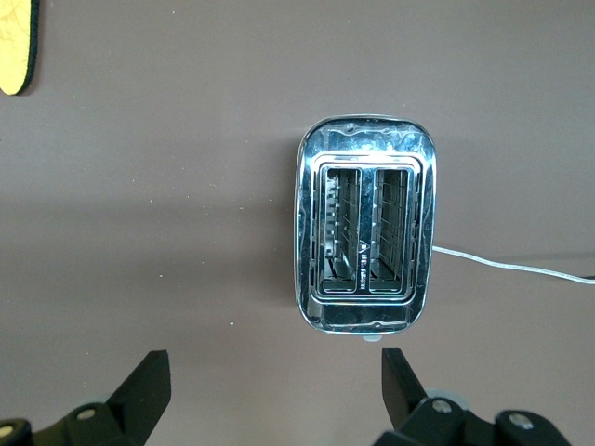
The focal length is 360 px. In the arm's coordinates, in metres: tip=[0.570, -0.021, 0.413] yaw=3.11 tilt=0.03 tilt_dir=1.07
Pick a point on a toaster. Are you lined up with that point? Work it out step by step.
Toaster: pixel (364, 235)
Spot straight below the gripper: (294, 224)
Offset right in the image ≈ 0.083 m
Offset up in the image ≈ 0.012 m (measured parallel to the ground, though from here the point appears below the landing spot)
Image right, in the arm's axes = (cos(yaw), sin(yaw)) = (cos(3.11), sin(3.11)) = (-1.000, 0.032)
Image up, in the arm's axes = (-sin(yaw), cos(yaw)) = (-0.032, -1.000)
Move = offset right × image right + offset up × image up = 0.083 × (-1.000, 0.032) + 0.012 × (-0.032, -1.000) = (-0.083, -0.009) m
New position = tip + move = (0.570, -0.021) + (-0.083, -0.009) = (0.487, -0.030) m
Length of the move = √((-0.083)² + (-0.009)²) = 0.083 m
Lined up (within 0.02 m)? 0.083 ≥ 0.02, so no
